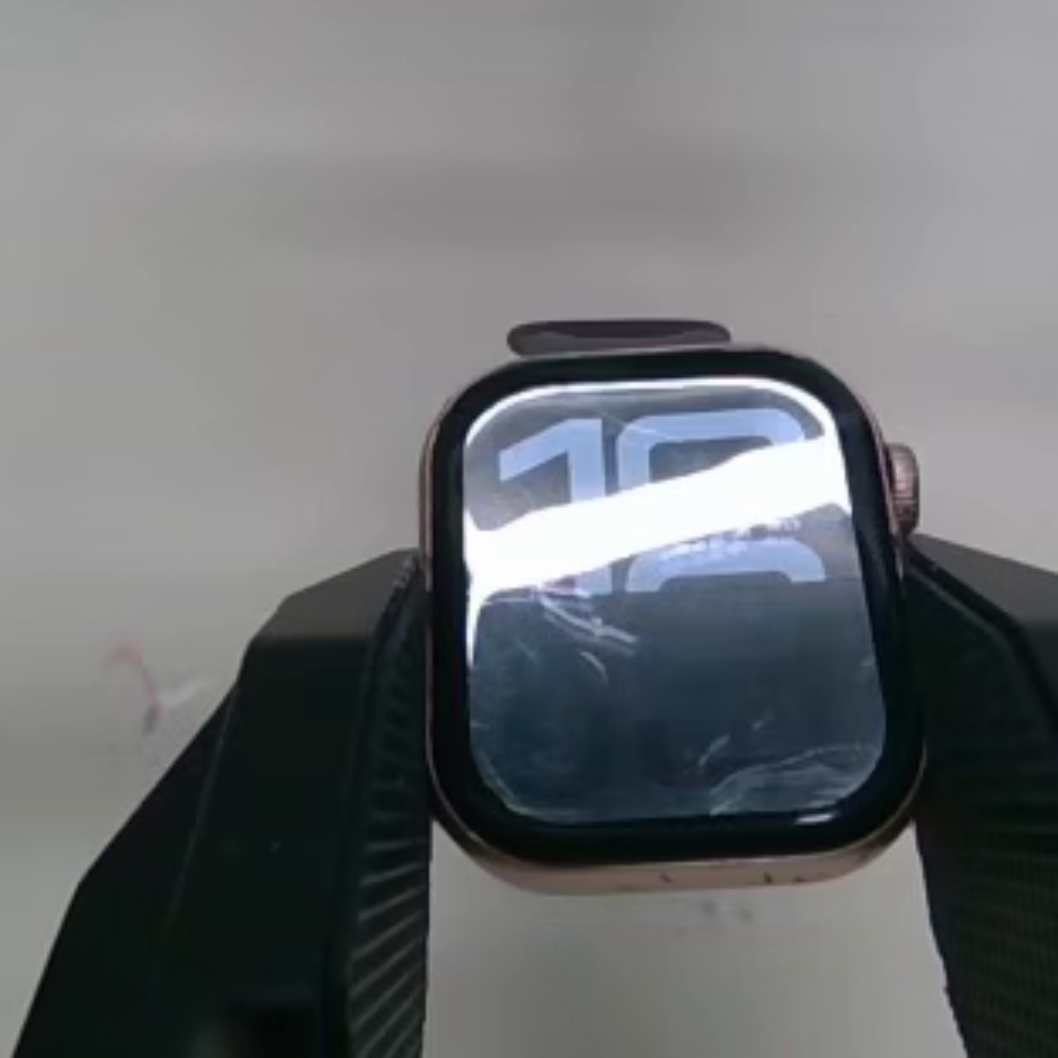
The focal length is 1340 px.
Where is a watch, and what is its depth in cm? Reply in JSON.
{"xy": [667, 515], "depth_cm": 9.5}
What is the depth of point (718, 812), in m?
0.08
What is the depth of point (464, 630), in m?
0.09
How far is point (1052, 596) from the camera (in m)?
0.08
